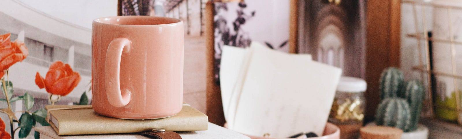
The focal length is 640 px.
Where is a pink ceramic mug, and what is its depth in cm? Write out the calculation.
Position in the image: (137, 67)
Endpoints: (137, 16), (137, 118)
Span in pixels = 118 - 16 = 102 px
Real span ≈ 9.8 cm
Distance from the camera = focal length * real span / span in pixels = 640 * 9.8 / 102 = 61.5 cm
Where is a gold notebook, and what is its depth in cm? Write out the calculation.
Position in the image: (118, 126)
Endpoints: (47, 120), (207, 123)
Span in pixels = sqrt((207 - 47)^2 + (123 - 120)^2) = 160 px
Real span ≈ 15.5 cm
Distance from the camera = focal length * real span / span in pixels = 640 * 15.5 / 160 = 62.0 cm
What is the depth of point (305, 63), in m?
0.886
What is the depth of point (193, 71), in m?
0.866
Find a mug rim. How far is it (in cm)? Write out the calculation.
Position in the image: (137, 16)
Endpoints: (93, 20), (182, 20)
Span in pixels = 182 - 93 = 89 px
Real span ≈ 9.1 cm
Distance from the camera = focal length * real span / span in pixels = 640 * 9.1 / 89 = 65.4 cm
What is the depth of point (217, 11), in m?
0.868
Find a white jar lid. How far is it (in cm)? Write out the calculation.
Position in the image: (351, 84)
Endpoints: (338, 84), (367, 85)
Span in pixels = sqrt((367 - 338)^2 + (85 - 84)^2) = 29 px
Real span ≈ 4.1 cm
Distance from the camera = focal length * real span / span in pixels = 640 * 4.1 / 29 = 90.5 cm
